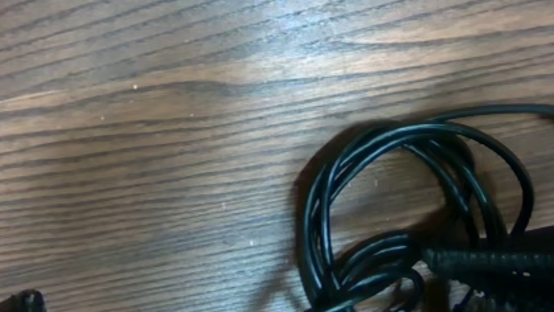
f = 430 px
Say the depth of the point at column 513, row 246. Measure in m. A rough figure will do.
0.17 meters from the camera.

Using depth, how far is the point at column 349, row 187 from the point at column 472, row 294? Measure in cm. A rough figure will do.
I'd say 9 centimeters.

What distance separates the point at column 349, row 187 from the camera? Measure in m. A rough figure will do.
It's about 0.20 meters away.

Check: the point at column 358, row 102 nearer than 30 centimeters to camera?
Yes.

